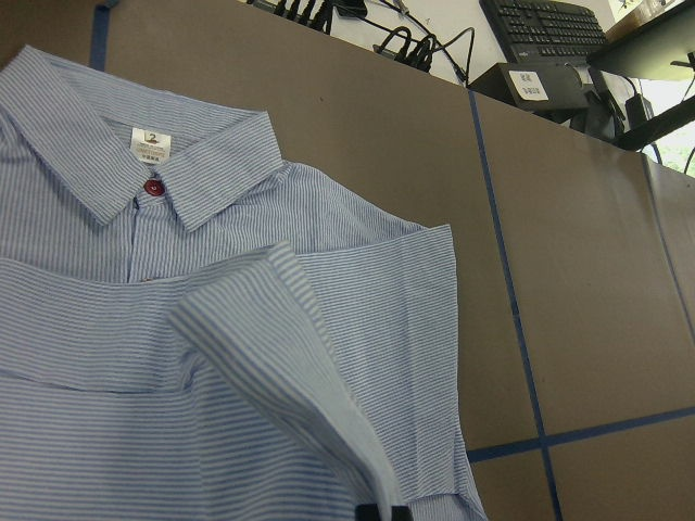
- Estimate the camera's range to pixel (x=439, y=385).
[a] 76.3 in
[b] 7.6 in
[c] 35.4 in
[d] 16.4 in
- d
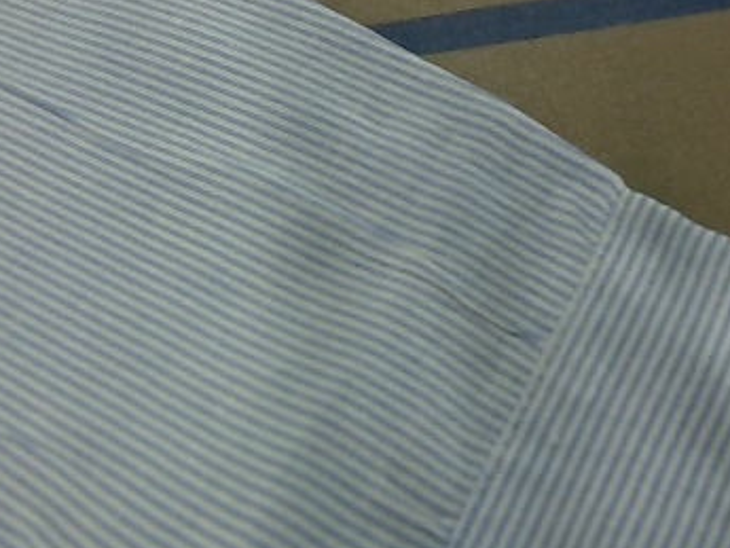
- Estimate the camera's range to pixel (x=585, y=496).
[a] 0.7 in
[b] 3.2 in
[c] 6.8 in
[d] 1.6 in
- c
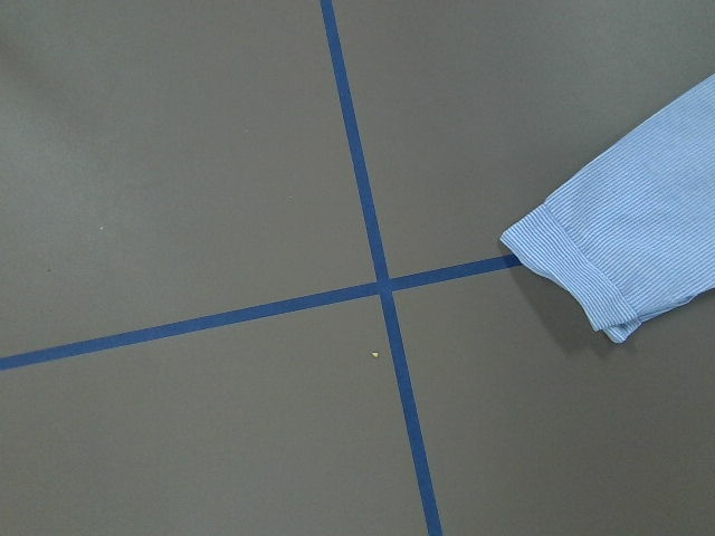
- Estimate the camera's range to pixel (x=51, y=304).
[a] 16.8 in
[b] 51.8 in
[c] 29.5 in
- a
